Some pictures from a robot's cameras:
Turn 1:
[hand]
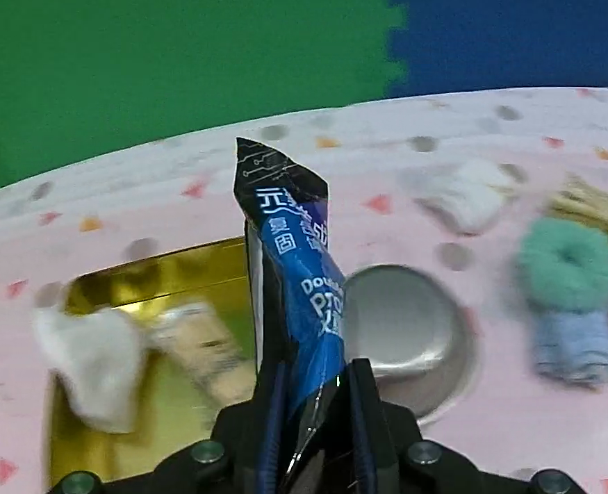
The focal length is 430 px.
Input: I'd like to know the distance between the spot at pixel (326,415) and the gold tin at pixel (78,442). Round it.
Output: The segment joining the spot at pixel (326,415) and the gold tin at pixel (78,442) has a length of 24 centimeters.
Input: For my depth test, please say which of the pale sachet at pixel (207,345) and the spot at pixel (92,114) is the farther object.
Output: Of the pale sachet at pixel (207,345) and the spot at pixel (92,114), the camera is farther from the spot at pixel (92,114).
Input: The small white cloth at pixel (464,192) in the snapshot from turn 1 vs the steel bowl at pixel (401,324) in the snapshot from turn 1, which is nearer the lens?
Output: In the depth comparison of the small white cloth at pixel (464,192) in the snapshot from turn 1 and the steel bowl at pixel (401,324) in the snapshot from turn 1, the closer one is the steel bowl.
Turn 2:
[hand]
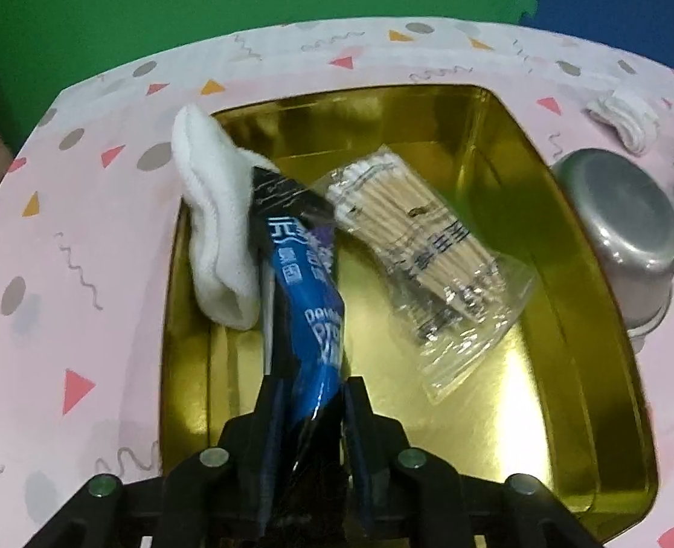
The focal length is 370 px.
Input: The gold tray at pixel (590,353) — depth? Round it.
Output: From the lens, the gold tray at pixel (590,353) is about 13 centimeters away.
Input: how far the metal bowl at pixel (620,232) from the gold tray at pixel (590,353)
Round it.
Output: The 3D distance between the metal bowl at pixel (620,232) and the gold tray at pixel (590,353) comes to 7 centimeters.
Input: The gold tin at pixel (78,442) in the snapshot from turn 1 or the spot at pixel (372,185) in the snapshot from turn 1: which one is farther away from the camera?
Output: Given the gold tin at pixel (78,442) in the snapshot from turn 1 and the spot at pixel (372,185) in the snapshot from turn 1, the farther one from the lens is the spot at pixel (372,185) in the snapshot from turn 1.
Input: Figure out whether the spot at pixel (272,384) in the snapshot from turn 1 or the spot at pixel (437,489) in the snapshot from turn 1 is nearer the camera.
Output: Of the spot at pixel (437,489) in the snapshot from turn 1 and the spot at pixel (272,384) in the snapshot from turn 1, the shallower in depth is the spot at pixel (437,489) in the snapshot from turn 1.
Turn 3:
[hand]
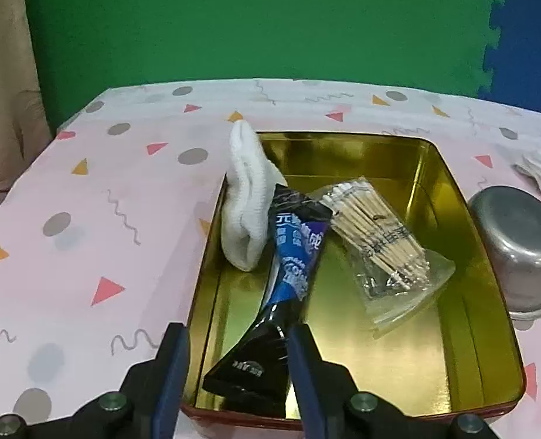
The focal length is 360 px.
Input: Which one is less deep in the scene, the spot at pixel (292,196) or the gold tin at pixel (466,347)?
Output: Of the spot at pixel (292,196) and the gold tin at pixel (466,347), the camera is closer to the gold tin at pixel (466,347).
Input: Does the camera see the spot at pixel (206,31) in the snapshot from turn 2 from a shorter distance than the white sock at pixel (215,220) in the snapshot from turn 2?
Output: No.
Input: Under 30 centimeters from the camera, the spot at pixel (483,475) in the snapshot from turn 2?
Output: Yes.
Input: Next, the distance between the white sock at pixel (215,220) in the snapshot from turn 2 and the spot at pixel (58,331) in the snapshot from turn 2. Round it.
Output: In the real scene, the white sock at pixel (215,220) in the snapshot from turn 2 and the spot at pixel (58,331) in the snapshot from turn 2 are separated by 14 centimeters, point to point.
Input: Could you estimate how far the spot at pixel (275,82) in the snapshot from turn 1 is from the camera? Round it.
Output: Relative to the camera, the spot at pixel (275,82) in the snapshot from turn 1 sits at a depth of 49 centimeters.
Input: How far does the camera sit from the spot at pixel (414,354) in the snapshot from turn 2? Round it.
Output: The spot at pixel (414,354) in the snapshot from turn 2 is at a depth of 16 centimeters.
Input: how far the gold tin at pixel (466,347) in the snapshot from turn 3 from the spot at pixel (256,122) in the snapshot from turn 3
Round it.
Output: The segment joining the gold tin at pixel (466,347) in the snapshot from turn 3 and the spot at pixel (256,122) in the snapshot from turn 3 has a length of 33 centimeters.
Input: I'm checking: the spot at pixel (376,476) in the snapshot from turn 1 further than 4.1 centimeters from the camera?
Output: Yes.
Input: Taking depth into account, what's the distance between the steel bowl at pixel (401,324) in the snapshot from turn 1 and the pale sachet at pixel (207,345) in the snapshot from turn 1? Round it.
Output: Going straight from the steel bowl at pixel (401,324) in the snapshot from turn 1 to the pale sachet at pixel (207,345) in the snapshot from turn 1 covers 13 centimeters.
